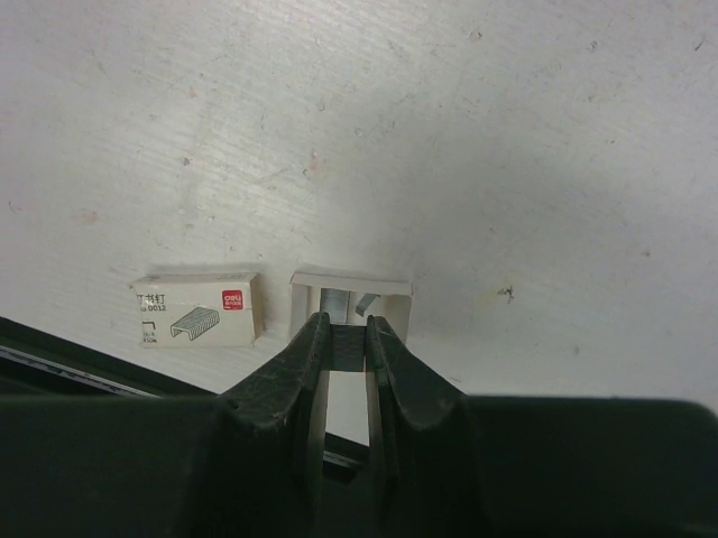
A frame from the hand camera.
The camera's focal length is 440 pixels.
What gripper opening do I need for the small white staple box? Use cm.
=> 3.1 cm
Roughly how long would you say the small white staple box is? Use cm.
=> 5.1 cm
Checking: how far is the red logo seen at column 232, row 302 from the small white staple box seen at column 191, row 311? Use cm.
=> 1.9 cm
